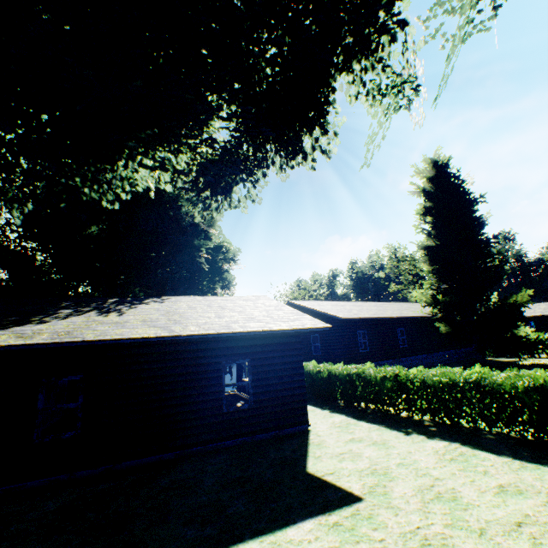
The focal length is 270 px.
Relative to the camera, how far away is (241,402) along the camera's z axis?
15.3 metres

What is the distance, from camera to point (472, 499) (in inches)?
205

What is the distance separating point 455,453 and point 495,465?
2.98ft

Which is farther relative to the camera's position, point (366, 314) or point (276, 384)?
point (366, 314)

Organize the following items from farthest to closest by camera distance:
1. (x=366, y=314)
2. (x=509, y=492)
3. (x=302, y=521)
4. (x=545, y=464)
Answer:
1. (x=366, y=314)
2. (x=545, y=464)
3. (x=509, y=492)
4. (x=302, y=521)

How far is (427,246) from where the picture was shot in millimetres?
25938

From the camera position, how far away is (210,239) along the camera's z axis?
29.8 metres

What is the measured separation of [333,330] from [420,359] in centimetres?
1036

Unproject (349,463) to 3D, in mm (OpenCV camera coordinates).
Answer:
(1959, 4902, 7082)

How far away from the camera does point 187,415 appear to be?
28.3ft

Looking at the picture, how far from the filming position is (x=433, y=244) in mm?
26406

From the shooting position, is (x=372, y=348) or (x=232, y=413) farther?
(x=372, y=348)

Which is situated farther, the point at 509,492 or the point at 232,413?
the point at 232,413

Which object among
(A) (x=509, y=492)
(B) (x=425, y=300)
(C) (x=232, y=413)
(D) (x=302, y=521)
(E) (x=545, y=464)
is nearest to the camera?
(D) (x=302, y=521)

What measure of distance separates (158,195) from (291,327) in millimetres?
16898

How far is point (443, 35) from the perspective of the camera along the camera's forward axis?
10.8 m

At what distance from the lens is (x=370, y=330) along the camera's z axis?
2208cm

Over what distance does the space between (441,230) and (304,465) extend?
25.0m

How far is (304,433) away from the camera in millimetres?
9625

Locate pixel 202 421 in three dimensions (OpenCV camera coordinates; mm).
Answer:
(-2285, 4721, 8758)

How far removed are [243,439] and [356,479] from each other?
4.02 m

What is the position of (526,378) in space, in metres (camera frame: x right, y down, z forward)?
(6.95, 2.87, 7.55)

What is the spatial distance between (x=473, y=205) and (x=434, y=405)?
23053mm
